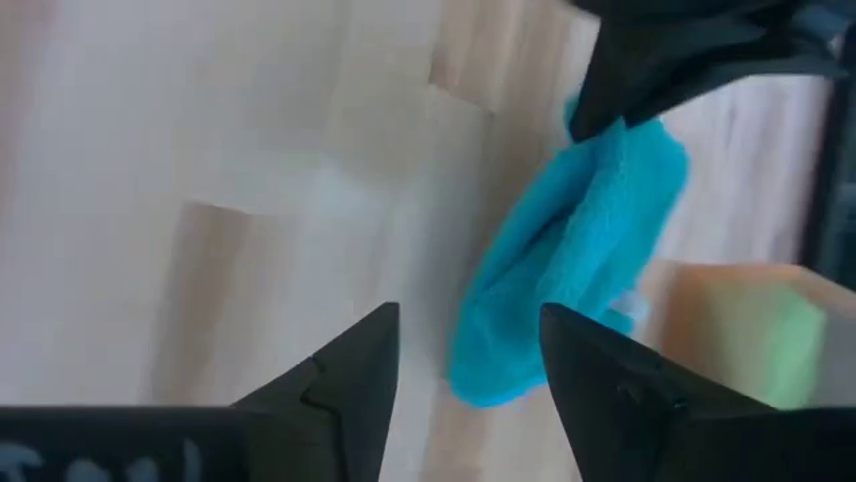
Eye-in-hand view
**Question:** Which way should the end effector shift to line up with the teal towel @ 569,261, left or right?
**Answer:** right

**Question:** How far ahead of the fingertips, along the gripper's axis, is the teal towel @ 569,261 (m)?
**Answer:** 0.048

